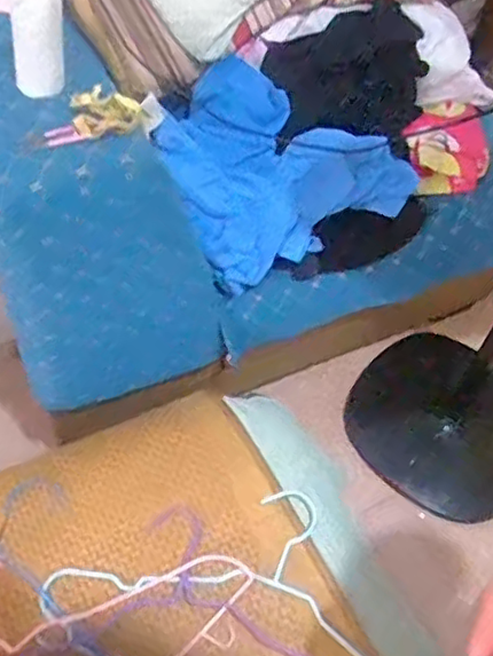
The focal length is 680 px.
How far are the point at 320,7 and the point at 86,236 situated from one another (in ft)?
2.123

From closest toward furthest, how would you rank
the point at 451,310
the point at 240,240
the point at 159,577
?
the point at 159,577 < the point at 240,240 < the point at 451,310

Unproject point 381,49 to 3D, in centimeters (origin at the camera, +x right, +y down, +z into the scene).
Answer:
(23.6, -49.0, 117.8)

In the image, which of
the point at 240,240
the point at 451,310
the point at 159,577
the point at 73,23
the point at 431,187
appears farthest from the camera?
the point at 451,310

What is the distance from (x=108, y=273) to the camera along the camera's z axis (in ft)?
2.784

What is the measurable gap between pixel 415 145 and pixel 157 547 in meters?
0.768

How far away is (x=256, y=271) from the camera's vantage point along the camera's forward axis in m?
1.035

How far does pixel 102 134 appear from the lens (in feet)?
2.323

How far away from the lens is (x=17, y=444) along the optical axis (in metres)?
1.361

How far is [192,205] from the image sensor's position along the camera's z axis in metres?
1.009

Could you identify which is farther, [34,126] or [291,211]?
[291,211]

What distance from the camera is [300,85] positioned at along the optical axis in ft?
3.858

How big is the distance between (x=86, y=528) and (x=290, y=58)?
83.7 cm

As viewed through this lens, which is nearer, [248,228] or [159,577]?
[159,577]

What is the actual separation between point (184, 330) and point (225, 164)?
283 mm

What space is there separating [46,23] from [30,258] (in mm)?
259

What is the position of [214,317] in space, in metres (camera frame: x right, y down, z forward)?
(-0.048, -0.016, 1.023)

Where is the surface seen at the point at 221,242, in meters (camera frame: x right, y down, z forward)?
(-0.038, -0.132, 1.027)

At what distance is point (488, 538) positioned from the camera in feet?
4.149

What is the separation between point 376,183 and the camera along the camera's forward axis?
109.3 centimetres

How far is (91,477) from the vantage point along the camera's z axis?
791mm

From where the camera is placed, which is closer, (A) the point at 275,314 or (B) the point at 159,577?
(B) the point at 159,577

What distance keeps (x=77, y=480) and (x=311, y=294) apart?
49.8 cm
